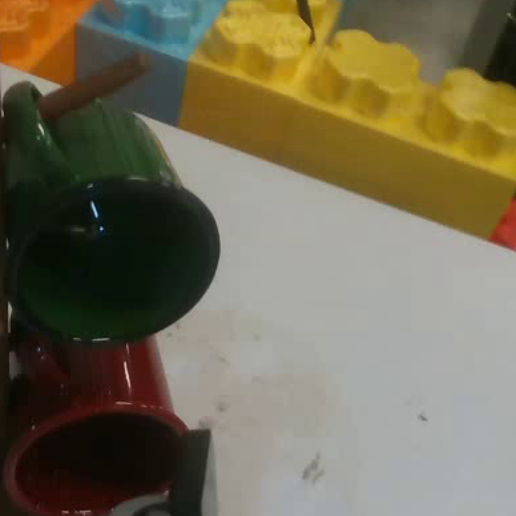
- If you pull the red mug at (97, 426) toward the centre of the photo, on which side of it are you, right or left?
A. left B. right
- B
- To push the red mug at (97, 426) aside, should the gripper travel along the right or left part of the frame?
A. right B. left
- B
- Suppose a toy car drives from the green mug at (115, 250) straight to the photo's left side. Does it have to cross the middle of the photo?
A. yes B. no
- B
